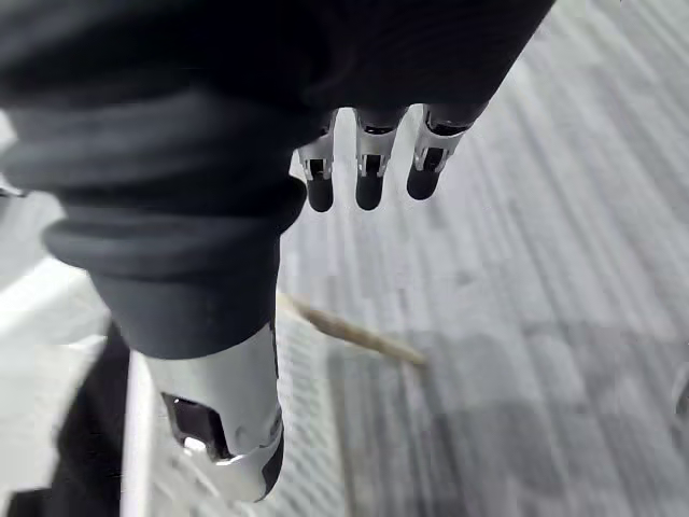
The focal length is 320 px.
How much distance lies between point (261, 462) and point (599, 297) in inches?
22.24

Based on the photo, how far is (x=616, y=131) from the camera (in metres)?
0.552

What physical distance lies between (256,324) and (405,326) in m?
0.561

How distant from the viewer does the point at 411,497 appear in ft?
1.620

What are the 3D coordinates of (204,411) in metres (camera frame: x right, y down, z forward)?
(-0.028, 0.030, 0.069)

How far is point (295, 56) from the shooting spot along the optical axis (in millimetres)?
49

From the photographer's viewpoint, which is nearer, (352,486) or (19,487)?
(19,487)

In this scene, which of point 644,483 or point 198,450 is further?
point 644,483

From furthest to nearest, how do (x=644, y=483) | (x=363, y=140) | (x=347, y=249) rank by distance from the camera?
(x=347, y=249) > (x=644, y=483) > (x=363, y=140)

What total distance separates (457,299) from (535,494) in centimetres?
29.0

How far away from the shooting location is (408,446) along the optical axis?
1.713 ft

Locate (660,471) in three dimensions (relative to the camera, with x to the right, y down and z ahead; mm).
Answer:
(386, 239, 374)

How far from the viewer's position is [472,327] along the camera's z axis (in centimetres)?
54.2

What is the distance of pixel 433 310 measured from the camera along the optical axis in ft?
1.925

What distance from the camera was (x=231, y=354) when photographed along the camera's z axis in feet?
0.216

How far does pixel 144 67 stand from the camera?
0.040 m

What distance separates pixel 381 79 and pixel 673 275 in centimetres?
59.8

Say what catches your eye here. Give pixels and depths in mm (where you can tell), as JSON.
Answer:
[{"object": "basket wall", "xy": [312, 430]}, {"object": "chair leg", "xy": [346, 327], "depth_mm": 316}]
